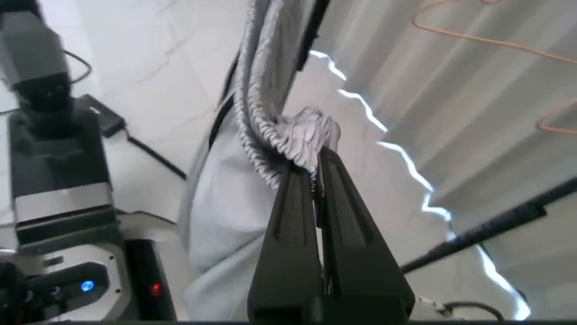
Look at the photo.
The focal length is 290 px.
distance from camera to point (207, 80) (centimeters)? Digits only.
153.8
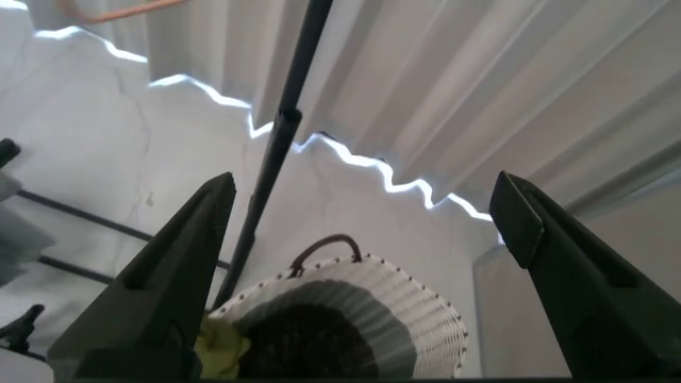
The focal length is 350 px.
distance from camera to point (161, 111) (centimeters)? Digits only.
123.8
